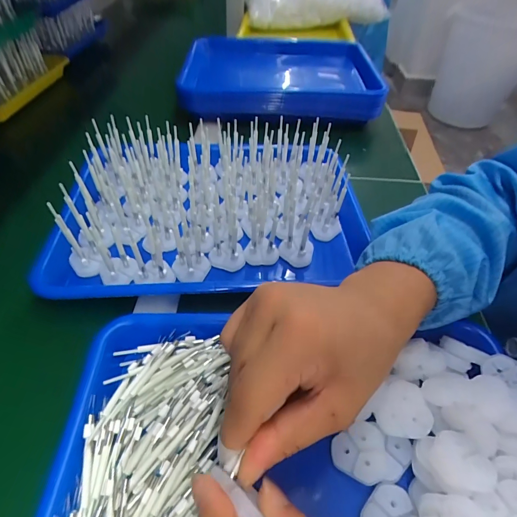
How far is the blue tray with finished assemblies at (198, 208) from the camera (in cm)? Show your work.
Opposite edges: (38, 256), (367, 241)
Actual span ~ 37.0 cm
Span in pixels = sqrt((367 - 38)**2 + (256 - 241)**2) = 329 px
Focal length ~ 340 px
Depth = focal length * actual span / span in pixels = 340 * 37.0 / 329 = 38.2 cm
